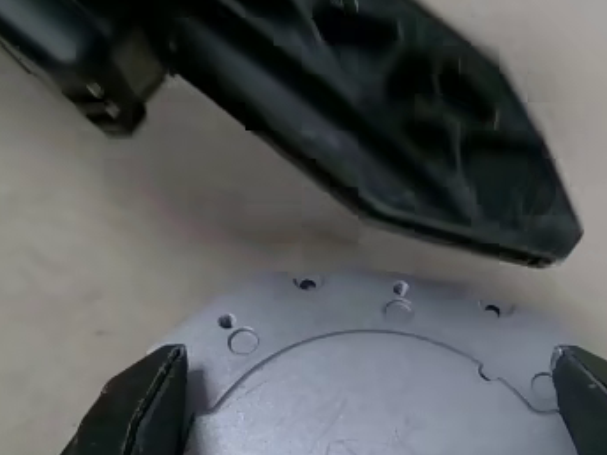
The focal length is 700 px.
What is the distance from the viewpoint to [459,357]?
10.4 cm

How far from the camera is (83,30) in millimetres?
94

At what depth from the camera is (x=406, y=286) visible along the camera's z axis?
113 mm

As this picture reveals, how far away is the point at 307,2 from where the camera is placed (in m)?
0.091

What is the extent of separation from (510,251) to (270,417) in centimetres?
4.5

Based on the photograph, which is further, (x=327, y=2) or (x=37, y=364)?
(x=37, y=364)

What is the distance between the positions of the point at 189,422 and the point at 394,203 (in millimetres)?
43

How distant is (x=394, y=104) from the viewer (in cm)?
9.3

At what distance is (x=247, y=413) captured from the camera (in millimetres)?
99

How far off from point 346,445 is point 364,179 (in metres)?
0.037

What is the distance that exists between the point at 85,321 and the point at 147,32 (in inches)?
2.26

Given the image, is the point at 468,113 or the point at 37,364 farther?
the point at 37,364

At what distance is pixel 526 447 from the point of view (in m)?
0.094

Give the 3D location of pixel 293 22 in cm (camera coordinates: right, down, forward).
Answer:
(-0.1, -2.6, 9.1)

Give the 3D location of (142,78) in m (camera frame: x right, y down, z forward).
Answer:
(-0.025, -0.023, 0.109)

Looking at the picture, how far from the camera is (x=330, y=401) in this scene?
0.099m

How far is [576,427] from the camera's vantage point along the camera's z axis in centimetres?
9.4

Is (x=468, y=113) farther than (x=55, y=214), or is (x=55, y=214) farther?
(x=55, y=214)

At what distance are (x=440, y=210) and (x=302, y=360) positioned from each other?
30 mm

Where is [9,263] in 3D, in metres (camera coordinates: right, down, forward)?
(-0.059, 0.007, 0.139)
